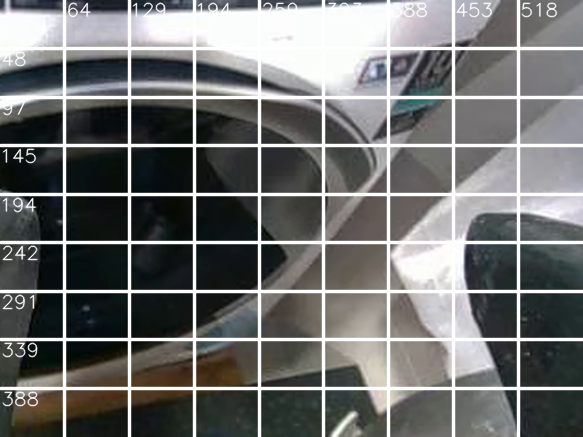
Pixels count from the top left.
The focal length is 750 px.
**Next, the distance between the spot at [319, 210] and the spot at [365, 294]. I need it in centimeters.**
28.1 centimeters

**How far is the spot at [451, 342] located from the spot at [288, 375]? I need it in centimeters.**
38.7 centimeters

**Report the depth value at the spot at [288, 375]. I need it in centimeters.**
97.5 centimeters

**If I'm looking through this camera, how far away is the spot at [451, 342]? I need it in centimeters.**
62.7 centimeters

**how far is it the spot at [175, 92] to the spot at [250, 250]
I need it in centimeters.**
38.2 centimeters

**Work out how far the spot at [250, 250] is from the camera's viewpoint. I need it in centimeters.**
76.9 centimeters

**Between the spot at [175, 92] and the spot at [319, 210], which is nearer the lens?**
the spot at [175, 92]

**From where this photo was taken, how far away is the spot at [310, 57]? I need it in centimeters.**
47.5 centimeters

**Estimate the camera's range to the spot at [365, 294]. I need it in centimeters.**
90.4 centimeters

